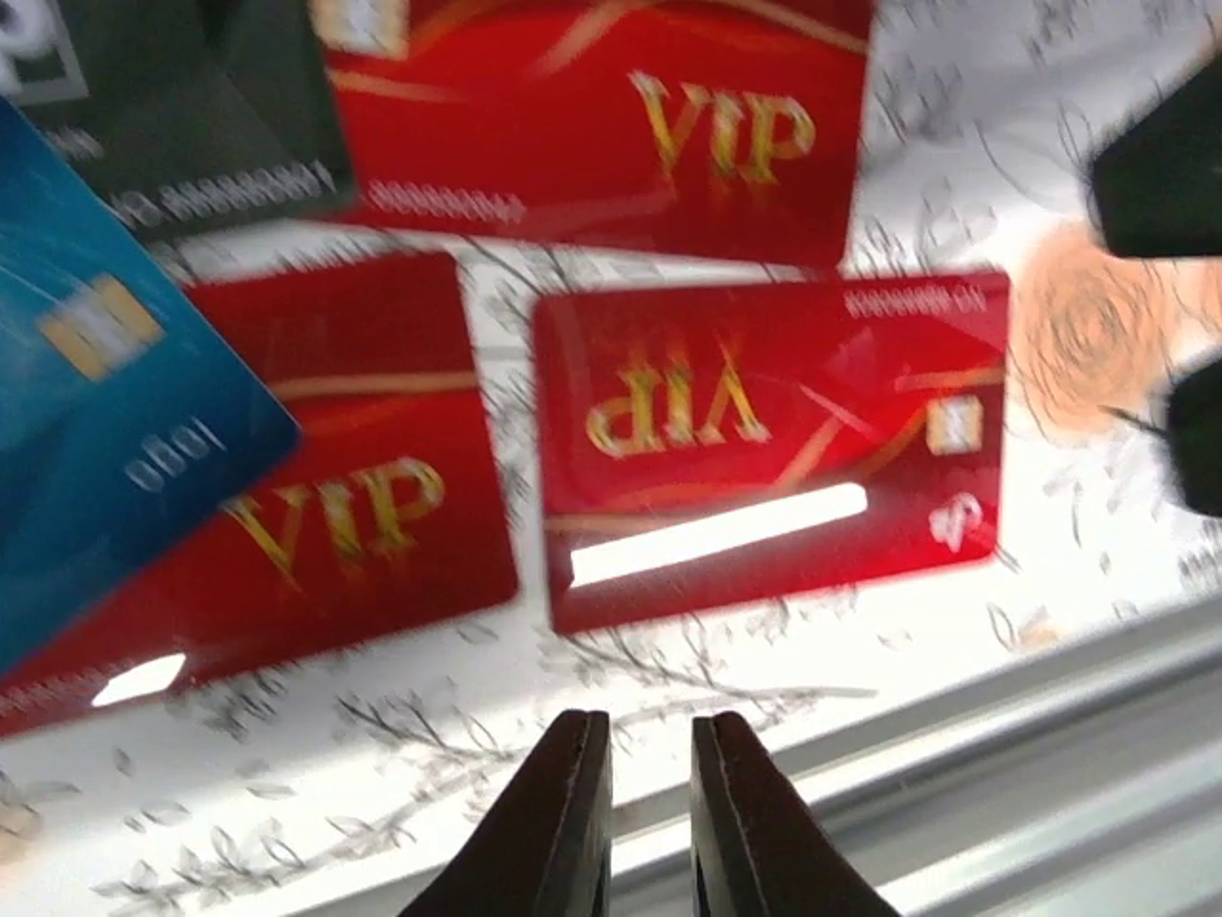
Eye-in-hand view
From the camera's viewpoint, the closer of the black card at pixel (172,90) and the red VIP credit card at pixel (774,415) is the black card.
